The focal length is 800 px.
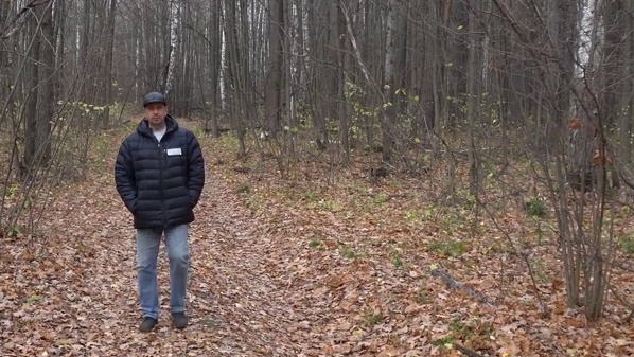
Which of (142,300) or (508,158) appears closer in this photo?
(142,300)

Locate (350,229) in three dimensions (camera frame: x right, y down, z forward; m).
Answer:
(0.46, 0.75, 12.03)

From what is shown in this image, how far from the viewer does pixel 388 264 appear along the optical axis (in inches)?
385

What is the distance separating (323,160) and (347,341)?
11.2m

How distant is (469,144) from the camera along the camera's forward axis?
13.1 m

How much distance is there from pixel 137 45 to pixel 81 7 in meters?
21.3

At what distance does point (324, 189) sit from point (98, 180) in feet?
17.4

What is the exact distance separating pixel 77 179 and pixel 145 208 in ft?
30.8

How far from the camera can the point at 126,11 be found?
34355 mm

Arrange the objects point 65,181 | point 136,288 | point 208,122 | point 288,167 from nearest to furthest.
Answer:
1. point 136,288
2. point 65,181
3. point 288,167
4. point 208,122

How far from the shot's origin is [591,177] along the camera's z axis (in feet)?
25.8

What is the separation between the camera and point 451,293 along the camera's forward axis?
8382 mm

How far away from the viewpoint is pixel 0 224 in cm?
961

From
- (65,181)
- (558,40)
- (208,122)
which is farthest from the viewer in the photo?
(208,122)

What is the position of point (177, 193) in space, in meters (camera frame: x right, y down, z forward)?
(-1.25, 0.13, 6.98)

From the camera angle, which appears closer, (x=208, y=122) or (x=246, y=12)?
(x=246, y=12)

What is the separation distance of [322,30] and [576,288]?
513 inches

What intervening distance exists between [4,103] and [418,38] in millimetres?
11574

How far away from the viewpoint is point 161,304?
802cm

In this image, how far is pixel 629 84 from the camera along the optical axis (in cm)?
832

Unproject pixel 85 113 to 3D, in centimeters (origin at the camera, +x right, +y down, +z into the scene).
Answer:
(-431, -120, 1434)

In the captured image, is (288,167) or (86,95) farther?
(288,167)

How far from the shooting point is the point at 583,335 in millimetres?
7152
